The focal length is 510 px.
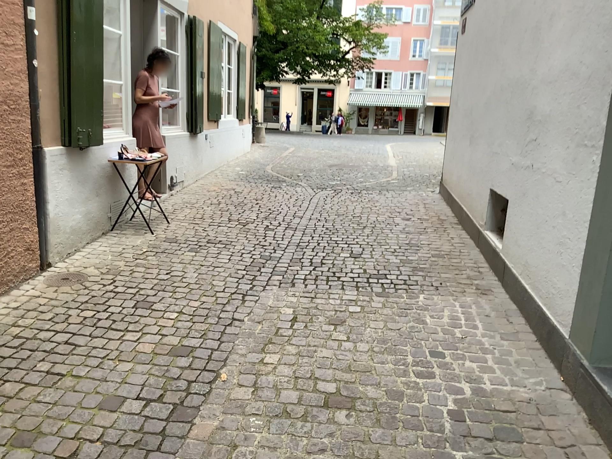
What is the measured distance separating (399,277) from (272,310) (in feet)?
3.81

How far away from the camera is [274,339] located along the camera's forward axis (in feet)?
9.41

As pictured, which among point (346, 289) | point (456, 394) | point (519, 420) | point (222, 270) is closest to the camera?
point (519, 420)

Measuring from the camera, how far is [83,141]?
4012 mm

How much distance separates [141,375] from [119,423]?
0.36 m

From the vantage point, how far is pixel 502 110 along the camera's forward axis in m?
4.13

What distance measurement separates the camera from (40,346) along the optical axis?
2.65m

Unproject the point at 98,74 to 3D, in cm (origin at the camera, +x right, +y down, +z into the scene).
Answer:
(-158, -121, 394)

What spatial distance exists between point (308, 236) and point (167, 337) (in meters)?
2.31

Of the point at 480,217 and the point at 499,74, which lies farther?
the point at 480,217

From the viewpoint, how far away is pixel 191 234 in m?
4.80

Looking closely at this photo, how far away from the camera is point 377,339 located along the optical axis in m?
2.89

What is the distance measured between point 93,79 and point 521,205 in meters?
3.29

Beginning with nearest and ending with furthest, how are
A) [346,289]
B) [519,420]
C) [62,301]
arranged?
[519,420] → [62,301] → [346,289]

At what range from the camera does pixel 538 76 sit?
3.28 meters

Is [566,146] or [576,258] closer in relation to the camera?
[576,258]

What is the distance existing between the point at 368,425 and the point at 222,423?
0.61m

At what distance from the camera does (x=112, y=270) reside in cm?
378

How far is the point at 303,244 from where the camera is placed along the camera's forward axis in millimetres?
4711

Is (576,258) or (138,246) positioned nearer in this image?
(576,258)

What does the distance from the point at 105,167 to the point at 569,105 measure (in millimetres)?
3623

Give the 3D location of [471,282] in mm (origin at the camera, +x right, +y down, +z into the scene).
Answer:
(1286, 396, 3842)

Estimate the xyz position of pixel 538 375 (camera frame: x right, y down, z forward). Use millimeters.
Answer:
(1200, 738, 2572)
